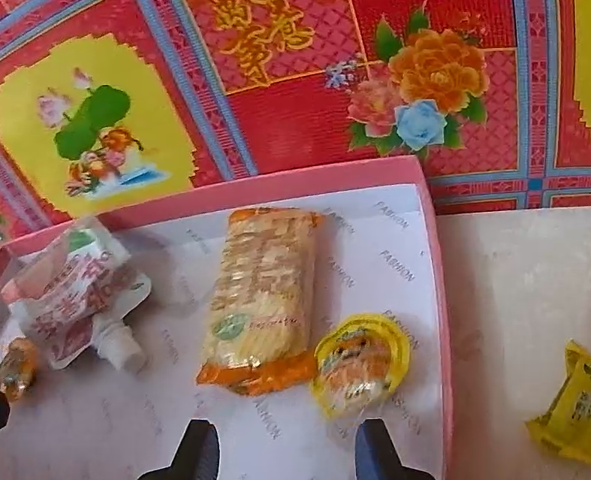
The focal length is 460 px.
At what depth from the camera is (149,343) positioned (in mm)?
206

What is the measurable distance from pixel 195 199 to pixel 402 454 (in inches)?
6.46

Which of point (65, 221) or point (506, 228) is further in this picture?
point (65, 221)

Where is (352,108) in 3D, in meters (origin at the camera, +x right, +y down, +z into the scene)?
(0.025, -0.058, 0.197)

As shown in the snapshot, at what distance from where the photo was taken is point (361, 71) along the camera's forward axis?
0.604 feet

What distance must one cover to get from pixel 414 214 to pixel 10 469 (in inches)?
9.35

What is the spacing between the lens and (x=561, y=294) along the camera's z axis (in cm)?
16.7

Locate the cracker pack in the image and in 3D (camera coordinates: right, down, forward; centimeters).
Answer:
(263, 298), at (-1.3, 2.3, 17.8)

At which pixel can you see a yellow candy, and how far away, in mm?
(582,403), 118 mm

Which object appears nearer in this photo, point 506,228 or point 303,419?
point 303,419

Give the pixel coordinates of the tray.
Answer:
(439, 351)

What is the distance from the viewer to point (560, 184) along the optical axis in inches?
7.96

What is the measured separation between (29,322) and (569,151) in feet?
0.897

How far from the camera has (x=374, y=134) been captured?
20.4 centimetres

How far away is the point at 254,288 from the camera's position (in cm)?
18.4

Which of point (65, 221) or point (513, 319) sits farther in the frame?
point (65, 221)

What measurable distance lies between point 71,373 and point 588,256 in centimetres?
25.3

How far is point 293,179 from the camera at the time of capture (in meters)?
0.224

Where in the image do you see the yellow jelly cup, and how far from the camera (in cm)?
[360, 369], 14.7 cm

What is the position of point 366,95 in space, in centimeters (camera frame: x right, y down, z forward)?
(3.0, -6.3, 19.1)

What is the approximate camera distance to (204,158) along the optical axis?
22.5 centimetres
